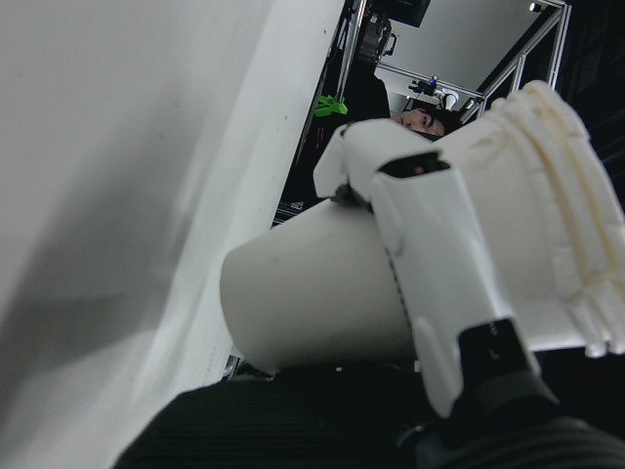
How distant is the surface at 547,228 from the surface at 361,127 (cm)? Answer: approximately 5.1 centimeters
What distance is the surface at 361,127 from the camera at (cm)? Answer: approximately 11.8 centimeters
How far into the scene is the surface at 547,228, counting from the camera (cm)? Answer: approximately 10.1 centimeters
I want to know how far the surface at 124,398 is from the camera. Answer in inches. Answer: approximately 7.3 inches
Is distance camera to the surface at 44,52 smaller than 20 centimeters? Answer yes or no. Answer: yes
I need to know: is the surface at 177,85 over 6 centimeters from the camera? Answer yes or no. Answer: yes
